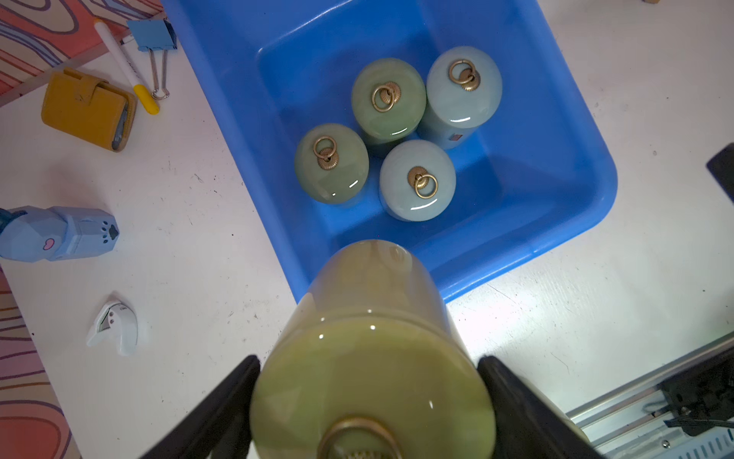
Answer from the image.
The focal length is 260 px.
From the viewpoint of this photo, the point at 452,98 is 10 in away.
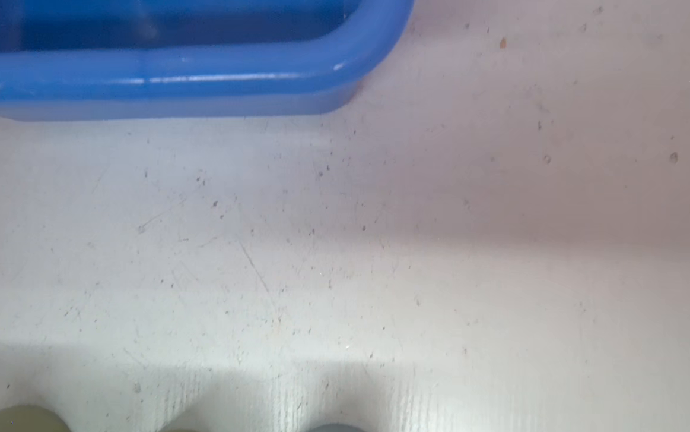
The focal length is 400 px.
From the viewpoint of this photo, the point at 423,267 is 10 in away.
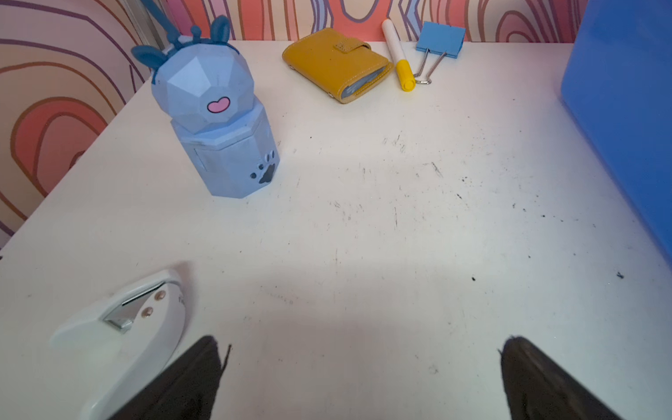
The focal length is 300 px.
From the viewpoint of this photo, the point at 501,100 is 11 in away.
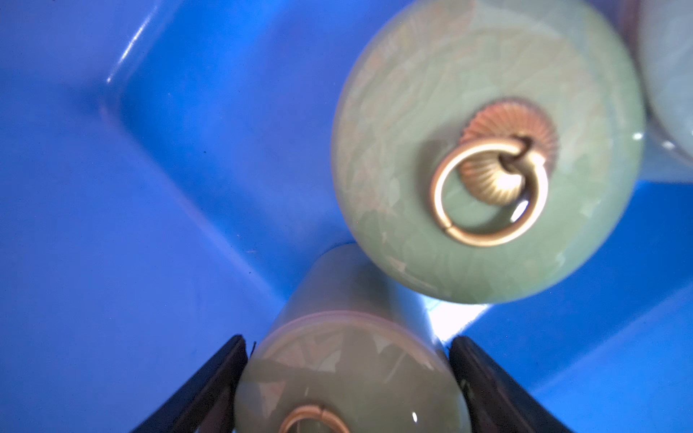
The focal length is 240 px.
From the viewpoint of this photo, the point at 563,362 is 6 in away.
